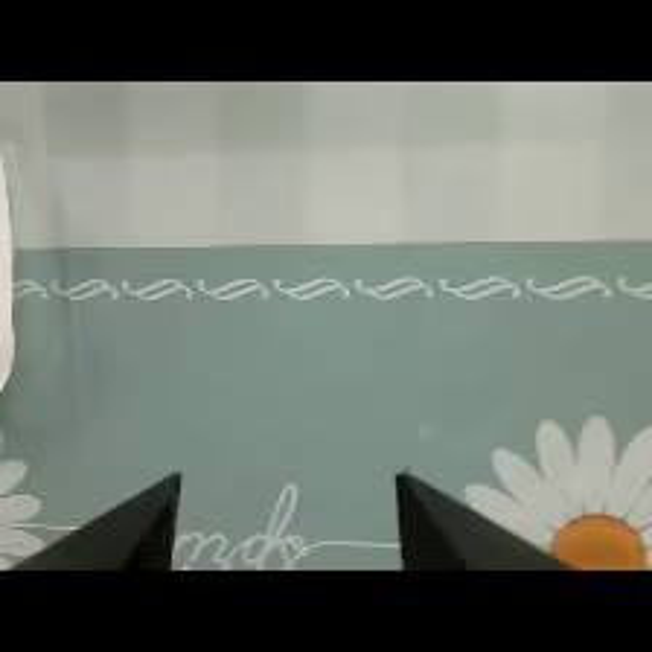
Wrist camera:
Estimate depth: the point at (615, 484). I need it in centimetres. 28.1 cm
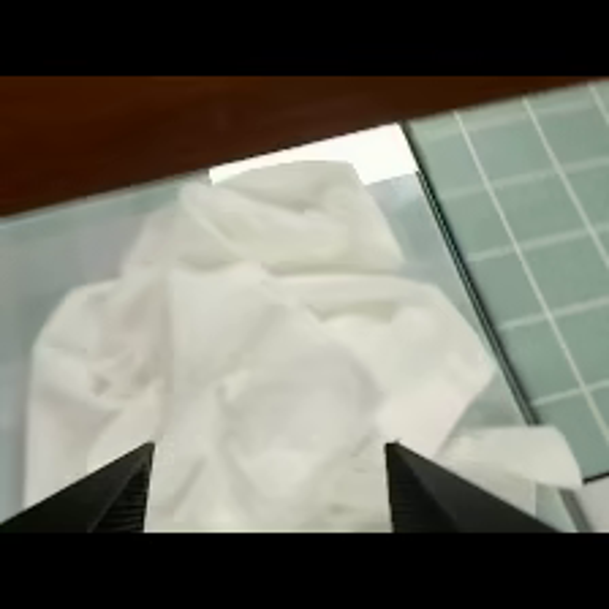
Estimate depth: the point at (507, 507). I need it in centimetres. 14.5 cm
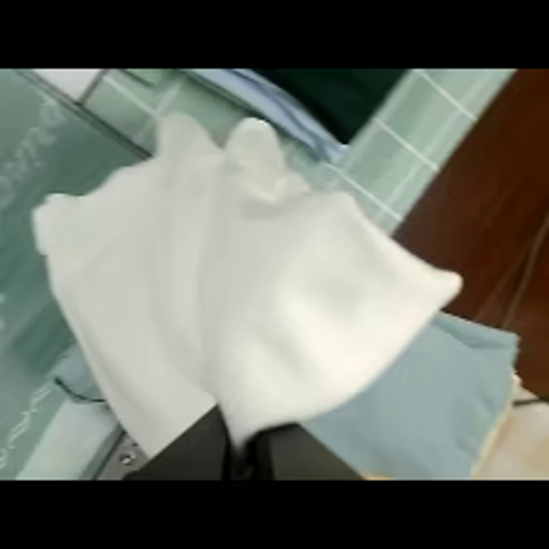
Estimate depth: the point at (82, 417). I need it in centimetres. 48.1 cm
